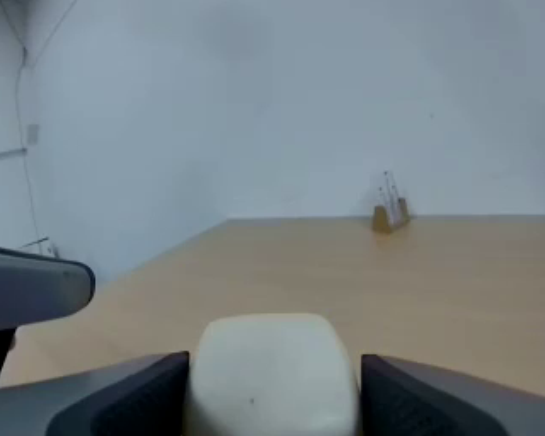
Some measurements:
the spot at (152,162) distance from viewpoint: 1.00 meters
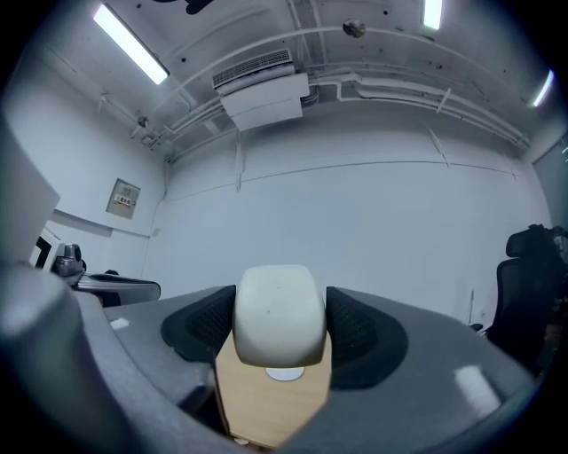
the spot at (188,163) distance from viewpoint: 2.03 meters
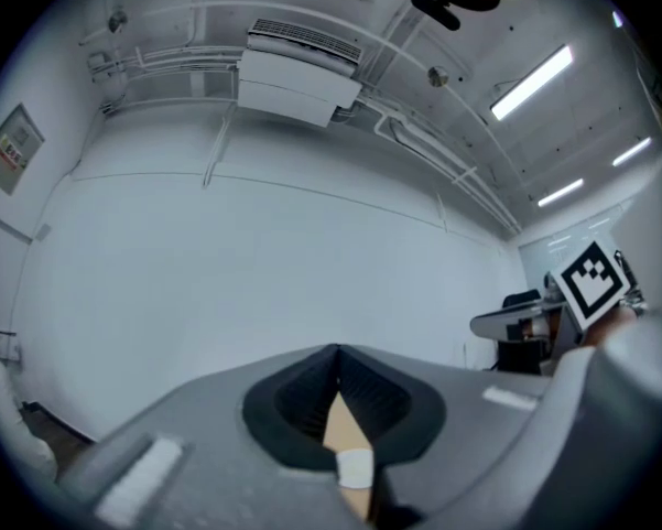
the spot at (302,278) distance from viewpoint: 1.01 meters
